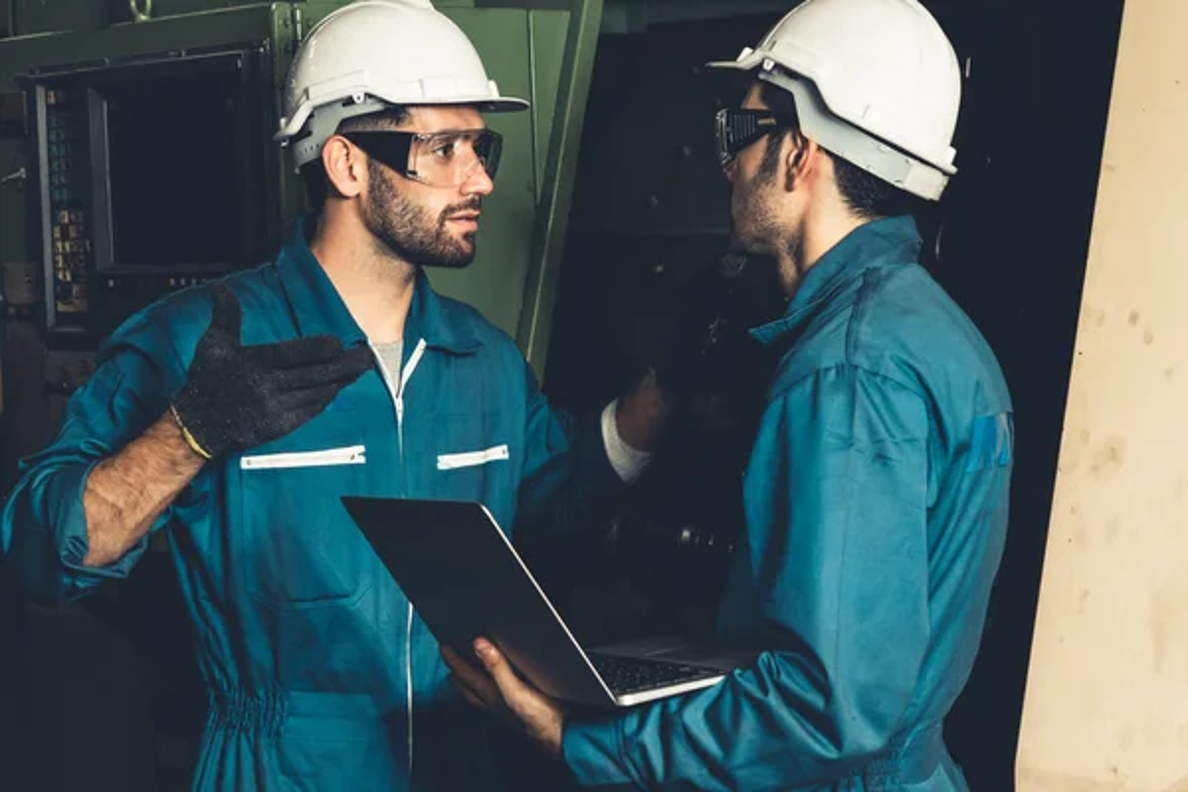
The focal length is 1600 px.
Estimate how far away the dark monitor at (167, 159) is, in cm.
250.2
